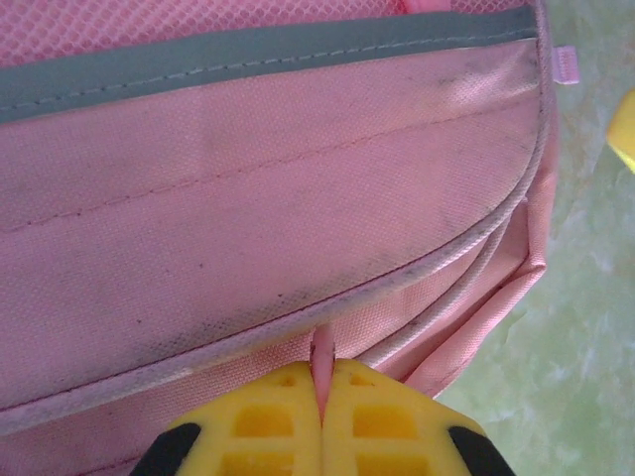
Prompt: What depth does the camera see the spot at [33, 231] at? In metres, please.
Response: About 0.071 meters from the camera.

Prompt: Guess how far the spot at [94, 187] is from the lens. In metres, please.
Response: Roughly 0.073 meters.

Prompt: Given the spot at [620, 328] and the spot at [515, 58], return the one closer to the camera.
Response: That's the spot at [515, 58].

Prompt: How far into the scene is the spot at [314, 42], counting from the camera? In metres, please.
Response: About 0.086 meters.

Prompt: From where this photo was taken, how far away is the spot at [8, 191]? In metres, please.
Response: Roughly 0.069 meters.

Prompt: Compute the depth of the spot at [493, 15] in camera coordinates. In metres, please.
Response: Somewhere near 0.104 meters.

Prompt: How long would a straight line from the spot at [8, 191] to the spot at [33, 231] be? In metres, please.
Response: My estimate is 0.008 meters.

